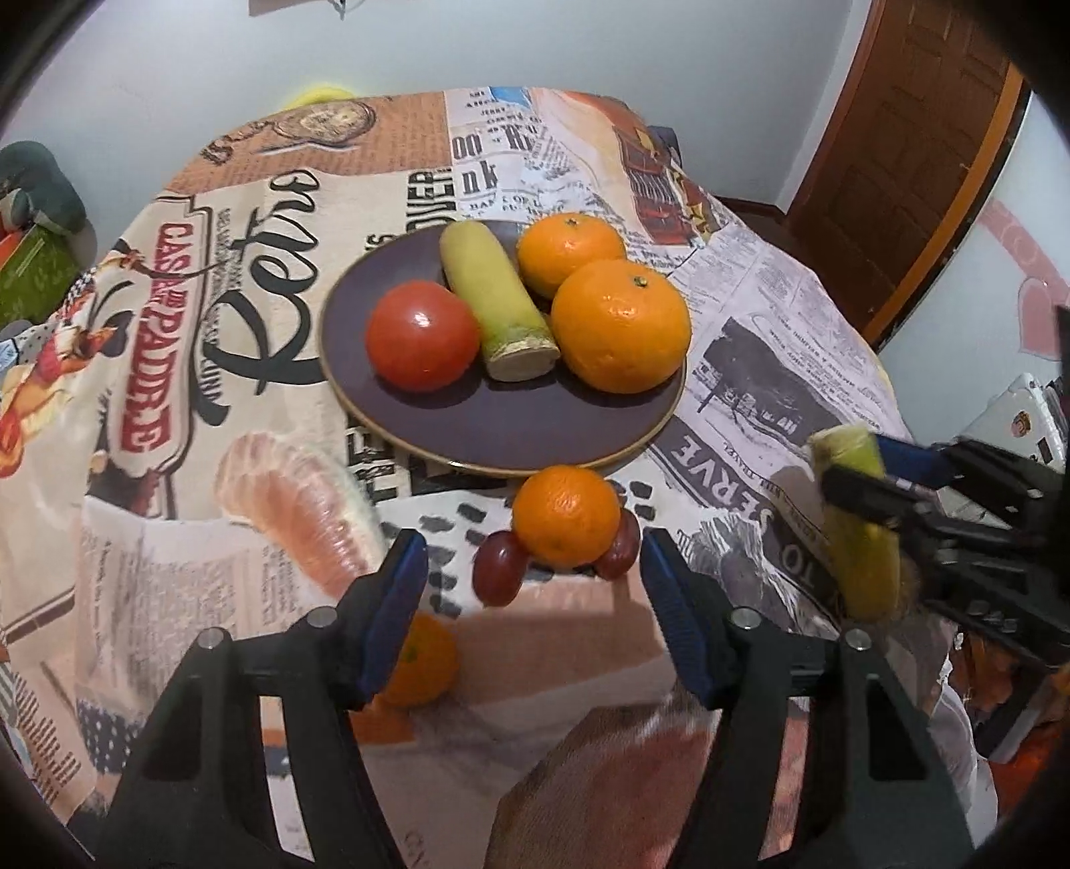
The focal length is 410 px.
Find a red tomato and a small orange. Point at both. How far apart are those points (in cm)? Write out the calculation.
Red tomato: at (421, 339), depth ≈ 15.4 cm
Small orange: at (425, 671), depth ≈ 10.8 cm
Difference in the image plane ≈ 11.0 cm
Depth difference = 15.4 − 10.8 = 4.6 cm
Distance = √(difference in the image plane² + depth difference²) = √(11.0² + 4.6²) = 11.9 cm
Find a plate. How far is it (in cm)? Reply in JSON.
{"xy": [481, 424], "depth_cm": 18.2}
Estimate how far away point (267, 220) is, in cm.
25.4
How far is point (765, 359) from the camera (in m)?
0.243
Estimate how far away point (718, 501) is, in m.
0.183
